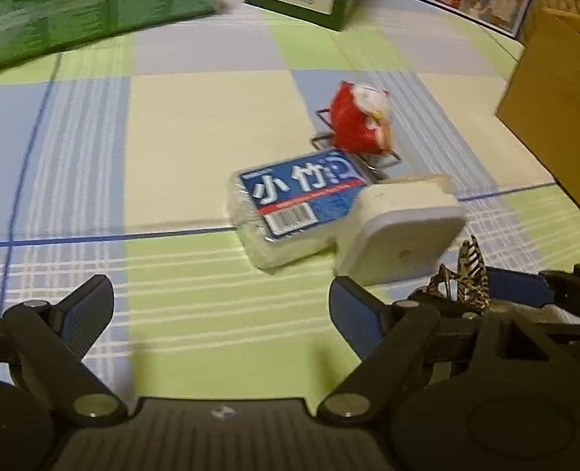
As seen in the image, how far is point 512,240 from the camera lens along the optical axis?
0.302 metres

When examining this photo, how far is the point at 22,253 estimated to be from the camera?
0.217 metres

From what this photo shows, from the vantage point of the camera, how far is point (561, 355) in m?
0.075

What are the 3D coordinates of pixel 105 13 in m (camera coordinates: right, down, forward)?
(-0.172, -0.209, 0.341)

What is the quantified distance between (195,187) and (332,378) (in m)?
0.148

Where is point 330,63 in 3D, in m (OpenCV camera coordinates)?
(0.044, -0.171, 0.408)

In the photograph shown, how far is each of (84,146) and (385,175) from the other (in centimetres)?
22.3

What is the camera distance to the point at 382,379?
0.243 ft

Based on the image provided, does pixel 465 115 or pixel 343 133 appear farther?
pixel 465 115

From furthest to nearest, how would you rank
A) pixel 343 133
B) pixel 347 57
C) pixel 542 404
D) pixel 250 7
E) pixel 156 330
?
1. pixel 250 7
2. pixel 347 57
3. pixel 343 133
4. pixel 156 330
5. pixel 542 404

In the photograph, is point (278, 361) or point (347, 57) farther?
point (347, 57)

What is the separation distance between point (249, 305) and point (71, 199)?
0.431 ft

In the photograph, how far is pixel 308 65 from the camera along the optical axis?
15.61 inches

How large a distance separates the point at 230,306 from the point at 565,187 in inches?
13.20

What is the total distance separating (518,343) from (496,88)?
1.505 ft

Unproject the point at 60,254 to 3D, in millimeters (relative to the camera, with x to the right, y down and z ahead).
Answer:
(-131, 14, 223)

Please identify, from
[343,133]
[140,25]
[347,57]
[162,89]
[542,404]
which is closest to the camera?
[542,404]

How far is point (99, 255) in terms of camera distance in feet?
0.752

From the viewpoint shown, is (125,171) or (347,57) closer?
(125,171)

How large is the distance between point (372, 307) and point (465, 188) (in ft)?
0.806

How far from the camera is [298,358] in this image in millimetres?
218

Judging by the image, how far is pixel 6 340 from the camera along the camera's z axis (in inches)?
3.18

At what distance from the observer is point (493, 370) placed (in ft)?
0.236
